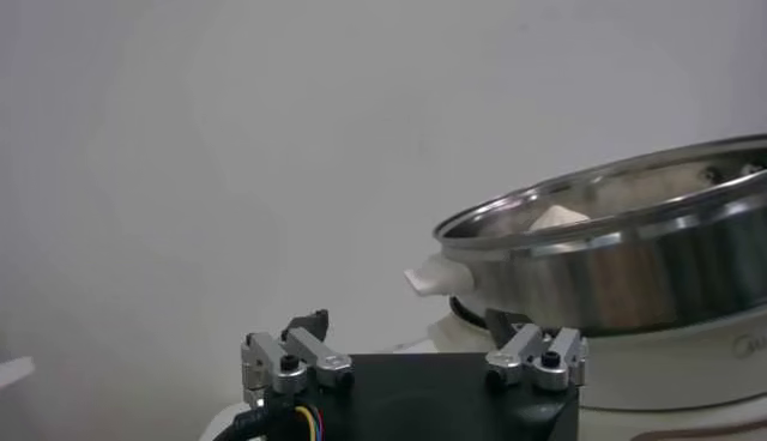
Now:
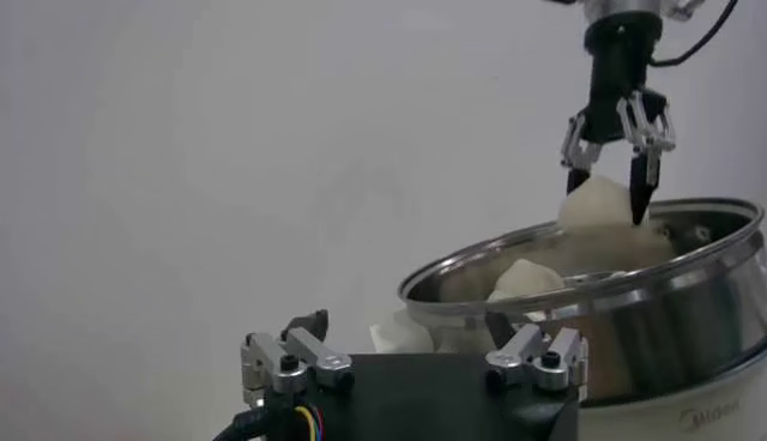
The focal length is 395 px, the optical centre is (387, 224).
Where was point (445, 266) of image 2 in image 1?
[479, 214]
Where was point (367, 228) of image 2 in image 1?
[396, 182]
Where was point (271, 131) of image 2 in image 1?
[300, 84]
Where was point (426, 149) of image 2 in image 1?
[456, 100]
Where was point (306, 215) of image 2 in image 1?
[336, 169]
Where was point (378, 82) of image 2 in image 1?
[407, 31]
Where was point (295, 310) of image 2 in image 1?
[327, 263]
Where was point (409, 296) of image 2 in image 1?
[445, 236]
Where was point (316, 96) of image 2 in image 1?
[345, 47]
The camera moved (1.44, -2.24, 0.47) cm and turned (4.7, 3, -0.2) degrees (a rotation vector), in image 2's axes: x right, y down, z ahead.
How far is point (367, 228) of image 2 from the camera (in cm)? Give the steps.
In image 1: (396, 182)
Lens distortion: small
Without the rotation = (396, 182) rotated by (-4.7, -3, 0.2) degrees = (375, 215)
Disparity in y = 215 - 228 = -13 px
Pixels from centre = 215 - 224 = -9 px
Depth = (focal length * move down - pixels from centre * move ahead) / disparity = (395 * (-2.24) - (-9) * 0.47) / (-13) = (-884.8 - (-4.23)) / (-13) = -880.57 / (-13) = 67.7 cm
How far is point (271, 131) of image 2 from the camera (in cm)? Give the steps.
In image 1: (300, 84)
Lens distortion: small
Without the rotation = (300, 84) rotated by (-4.7, -3, 0.2) degrees = (281, 118)
Disparity in y = 118 - 131 = -13 px
Pixels from centre = 118 - 224 = -106 px
Depth = (focal length * move down - pixels from centre * move ahead) / disparity = (395 * (-2.24) - (-106) * 0.47) / (-13) = (-884.8 - (-49.82)) / (-13) = -834.98 / (-13) = 64.2 cm
